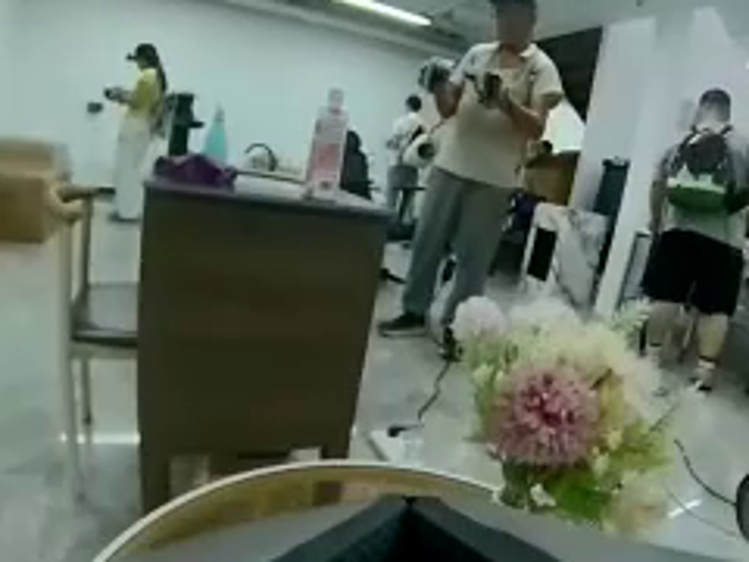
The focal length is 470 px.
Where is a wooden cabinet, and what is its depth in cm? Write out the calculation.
Pixel: (260, 329)
Endpoints: (137, 340), (367, 355)
Size in pixels = √((367 - 137)² + (355 - 340)²) = 230 px
Actual size ≈ 45.4 cm
Depth = focal length · actual size / size in pixels = 470 · 45.4 / 230 = 92.8 cm
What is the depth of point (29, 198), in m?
2.536
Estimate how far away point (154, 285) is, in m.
0.756
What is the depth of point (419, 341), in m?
2.340
